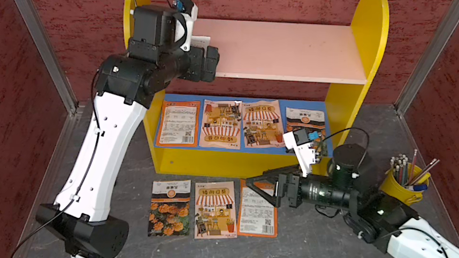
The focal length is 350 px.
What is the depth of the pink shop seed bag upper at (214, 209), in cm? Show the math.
Endpoints: (193, 209), (235, 209)
Real size ≈ 11.8 cm
Apparent size = 235 - 193 = 42 px
Depth = focal length · real size / apparent size = 350 · 11.8 / 42 = 98.3 cm
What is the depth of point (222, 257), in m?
0.890
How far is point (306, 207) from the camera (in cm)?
98.4
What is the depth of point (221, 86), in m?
1.215
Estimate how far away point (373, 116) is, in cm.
120.4
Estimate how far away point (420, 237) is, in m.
0.512
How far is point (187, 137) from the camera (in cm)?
94.8
